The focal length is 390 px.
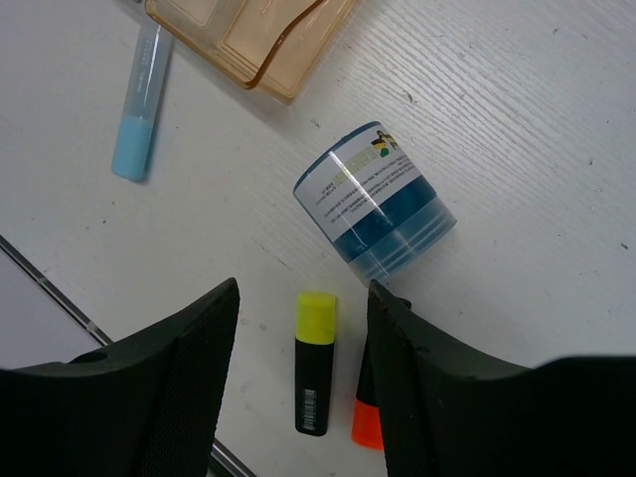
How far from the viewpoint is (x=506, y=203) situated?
0.23 meters

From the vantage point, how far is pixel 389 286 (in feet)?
0.85

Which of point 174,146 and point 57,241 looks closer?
point 174,146

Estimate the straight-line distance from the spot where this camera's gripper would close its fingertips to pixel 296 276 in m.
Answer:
0.13

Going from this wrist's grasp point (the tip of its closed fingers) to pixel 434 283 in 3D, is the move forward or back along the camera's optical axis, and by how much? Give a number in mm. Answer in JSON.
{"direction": "forward", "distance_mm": 103}

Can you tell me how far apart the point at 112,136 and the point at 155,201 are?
62mm

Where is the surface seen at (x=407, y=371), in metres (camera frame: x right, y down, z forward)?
(0.019, 0.026, 0.080)

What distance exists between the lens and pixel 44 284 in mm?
343

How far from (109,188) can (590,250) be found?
34.1cm

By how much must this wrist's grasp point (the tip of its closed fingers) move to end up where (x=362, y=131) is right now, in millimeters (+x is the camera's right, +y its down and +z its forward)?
(29, -74, 49)

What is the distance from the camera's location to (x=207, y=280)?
298mm

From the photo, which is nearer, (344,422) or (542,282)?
(542,282)

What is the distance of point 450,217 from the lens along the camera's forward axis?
20.4 cm

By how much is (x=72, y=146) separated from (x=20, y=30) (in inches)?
3.98

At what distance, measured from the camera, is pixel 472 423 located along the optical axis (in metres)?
0.05

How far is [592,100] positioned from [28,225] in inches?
16.99

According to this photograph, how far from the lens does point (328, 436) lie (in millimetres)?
289

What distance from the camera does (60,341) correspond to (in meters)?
0.34

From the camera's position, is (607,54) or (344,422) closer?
(607,54)

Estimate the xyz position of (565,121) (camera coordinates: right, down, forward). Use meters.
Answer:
(0.141, -0.070, 0.220)

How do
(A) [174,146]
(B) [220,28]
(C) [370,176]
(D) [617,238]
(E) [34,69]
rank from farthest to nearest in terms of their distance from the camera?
(E) [34,69] → (A) [174,146] → (B) [220,28] → (D) [617,238] → (C) [370,176]

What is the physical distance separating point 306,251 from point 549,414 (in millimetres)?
237

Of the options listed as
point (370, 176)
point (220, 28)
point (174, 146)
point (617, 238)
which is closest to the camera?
point (370, 176)

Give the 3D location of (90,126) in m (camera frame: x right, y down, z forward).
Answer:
(-0.181, -0.094, 0.306)

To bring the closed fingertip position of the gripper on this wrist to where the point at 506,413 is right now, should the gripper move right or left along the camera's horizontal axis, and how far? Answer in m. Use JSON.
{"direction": "right", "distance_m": 0.029}

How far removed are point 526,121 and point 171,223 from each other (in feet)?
0.83

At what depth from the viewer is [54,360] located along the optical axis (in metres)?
0.35
